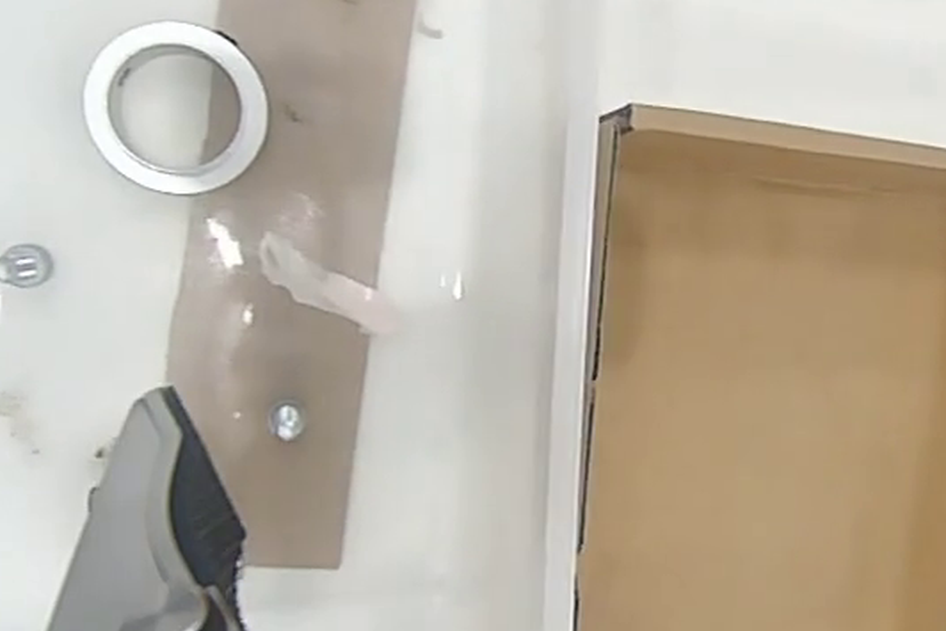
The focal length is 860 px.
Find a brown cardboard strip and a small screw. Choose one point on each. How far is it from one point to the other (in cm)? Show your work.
Brown cardboard strip: pixel (301, 224), depth ≈ 27.2 cm
Small screw: pixel (287, 420), depth ≈ 27.8 cm
Difference in the image plane ≈ 6.4 cm
Depth difference = 27.8 - 27.2 = 0.6 cm
Distance = √(difference in the image plane² + depth difference²) = √(6.4² + 0.6²) = 6.4 cm
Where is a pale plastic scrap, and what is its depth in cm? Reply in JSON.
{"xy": [331, 292], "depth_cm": 27.8}
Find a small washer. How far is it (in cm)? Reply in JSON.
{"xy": [24, 271], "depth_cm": 24.4}
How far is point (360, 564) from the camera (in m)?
0.291
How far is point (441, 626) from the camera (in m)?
0.303
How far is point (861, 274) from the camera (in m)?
0.345
